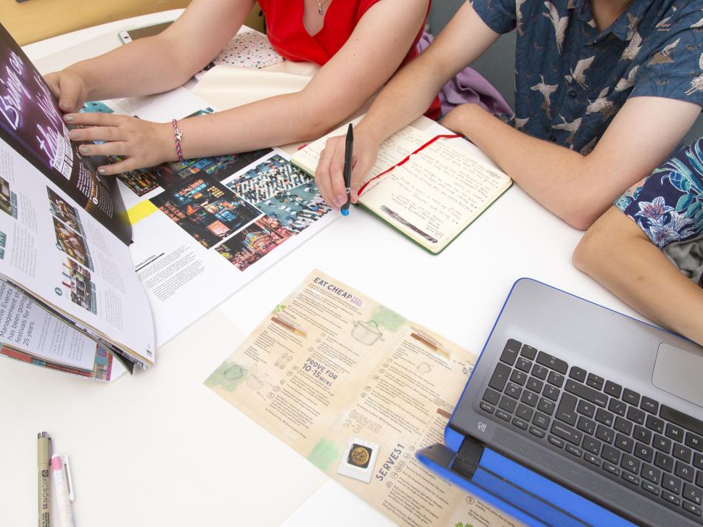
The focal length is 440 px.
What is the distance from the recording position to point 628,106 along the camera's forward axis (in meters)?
0.67

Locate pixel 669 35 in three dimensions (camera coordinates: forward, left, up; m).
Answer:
(0.67, -0.48, 0.35)

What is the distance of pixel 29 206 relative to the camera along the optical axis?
0.47 m

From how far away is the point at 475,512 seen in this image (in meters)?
0.45

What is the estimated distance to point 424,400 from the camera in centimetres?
51

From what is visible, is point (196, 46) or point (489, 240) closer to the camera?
point (489, 240)

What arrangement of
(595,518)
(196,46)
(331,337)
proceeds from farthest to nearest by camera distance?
(196,46) → (331,337) → (595,518)

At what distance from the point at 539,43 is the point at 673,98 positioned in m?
0.37

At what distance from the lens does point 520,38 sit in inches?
37.3

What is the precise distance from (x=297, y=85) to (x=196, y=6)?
0.96ft

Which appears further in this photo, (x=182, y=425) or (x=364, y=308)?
(x=364, y=308)

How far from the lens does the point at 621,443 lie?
0.46 metres

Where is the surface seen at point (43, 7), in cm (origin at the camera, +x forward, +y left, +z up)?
(103, 74, 61)

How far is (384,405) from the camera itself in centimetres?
51

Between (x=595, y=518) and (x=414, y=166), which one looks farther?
(x=414, y=166)

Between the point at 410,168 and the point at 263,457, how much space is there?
51 centimetres

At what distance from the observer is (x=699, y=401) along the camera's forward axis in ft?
1.60

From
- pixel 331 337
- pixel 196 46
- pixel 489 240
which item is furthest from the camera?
pixel 196 46

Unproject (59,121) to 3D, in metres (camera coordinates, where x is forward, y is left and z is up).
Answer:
(0.64, 0.43, 0.21)

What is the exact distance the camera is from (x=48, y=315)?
1.64 feet

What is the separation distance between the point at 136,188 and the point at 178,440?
45cm

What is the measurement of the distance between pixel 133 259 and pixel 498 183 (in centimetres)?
59

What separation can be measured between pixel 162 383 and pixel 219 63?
2.55ft
